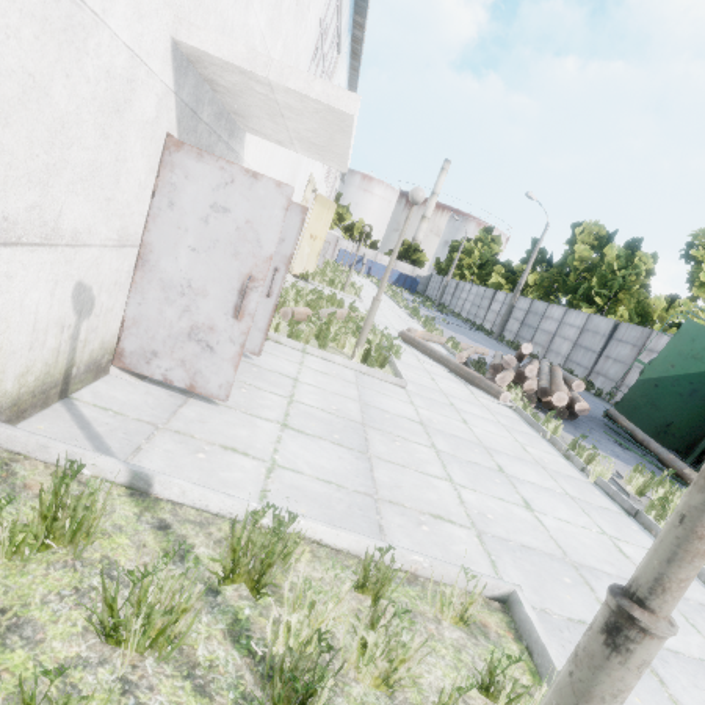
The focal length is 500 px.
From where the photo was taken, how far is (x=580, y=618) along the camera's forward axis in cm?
369

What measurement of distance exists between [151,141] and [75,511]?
3143mm

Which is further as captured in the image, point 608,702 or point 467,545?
point 467,545

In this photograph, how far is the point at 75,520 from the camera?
8.30 feet

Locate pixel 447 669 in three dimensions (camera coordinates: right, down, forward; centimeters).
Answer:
(53, 179, 263)

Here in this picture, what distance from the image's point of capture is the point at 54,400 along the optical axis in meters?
3.95

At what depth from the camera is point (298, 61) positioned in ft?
31.4

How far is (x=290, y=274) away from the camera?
24403mm

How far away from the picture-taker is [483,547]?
4.26 metres

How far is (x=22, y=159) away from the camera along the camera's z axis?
9.11ft

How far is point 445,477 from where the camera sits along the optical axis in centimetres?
564

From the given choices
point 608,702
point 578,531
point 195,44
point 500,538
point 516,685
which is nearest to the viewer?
point 608,702

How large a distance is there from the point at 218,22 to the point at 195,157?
1390 mm

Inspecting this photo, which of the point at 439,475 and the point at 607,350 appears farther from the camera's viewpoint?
the point at 607,350

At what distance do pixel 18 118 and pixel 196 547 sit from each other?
2.46m

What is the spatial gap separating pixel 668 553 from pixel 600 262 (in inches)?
1605

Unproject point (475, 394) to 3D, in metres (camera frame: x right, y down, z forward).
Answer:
(2.88, 1.03, 11.72)

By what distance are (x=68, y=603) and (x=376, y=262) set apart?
69.1m

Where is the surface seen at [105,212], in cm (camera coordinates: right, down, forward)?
(-185, -103, 390)

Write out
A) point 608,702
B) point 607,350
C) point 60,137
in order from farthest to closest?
point 607,350 → point 60,137 → point 608,702

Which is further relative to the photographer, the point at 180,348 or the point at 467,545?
the point at 180,348

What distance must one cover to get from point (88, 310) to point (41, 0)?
2113mm

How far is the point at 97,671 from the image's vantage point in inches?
75.2
